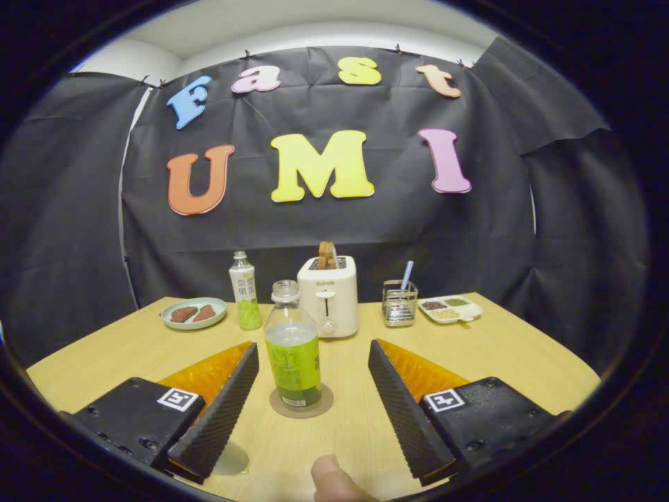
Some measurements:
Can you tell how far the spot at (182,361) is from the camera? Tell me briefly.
In this image, the depth of the spot at (182,361) is roughly 307 mm.
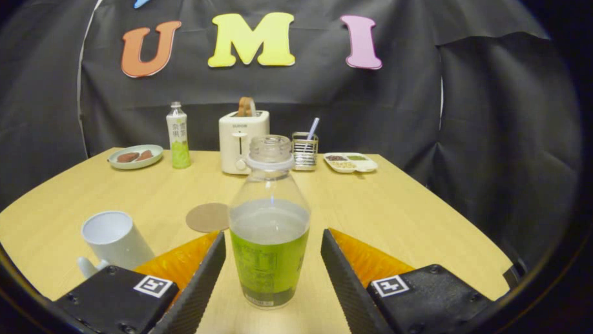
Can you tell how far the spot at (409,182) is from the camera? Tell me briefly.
In this image, the depth of the spot at (409,182) is roughly 494 mm.
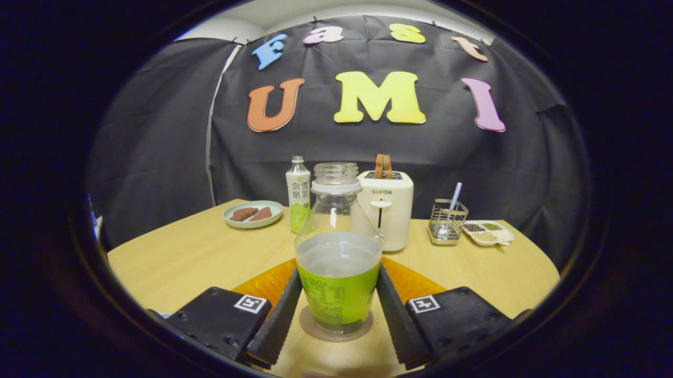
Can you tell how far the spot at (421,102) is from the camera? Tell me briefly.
In this image, the depth of the spot at (421,102) is roughly 464 mm.
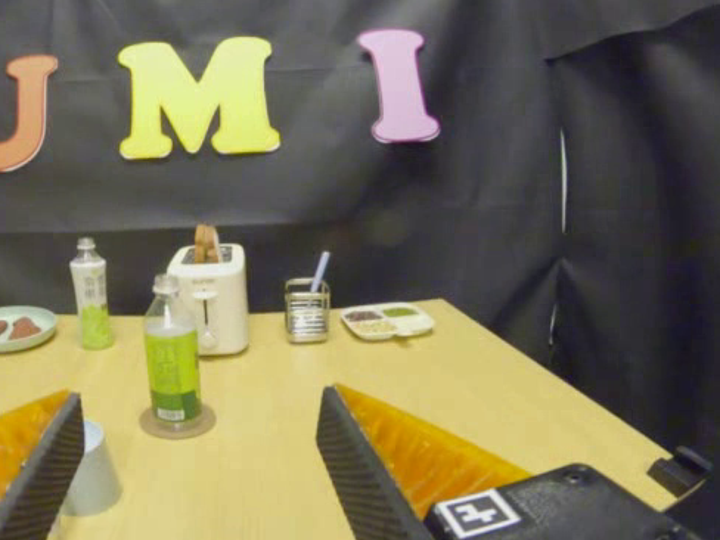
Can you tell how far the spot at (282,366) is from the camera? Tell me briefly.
In this image, the depth of the spot at (282,366) is roughly 698 mm.
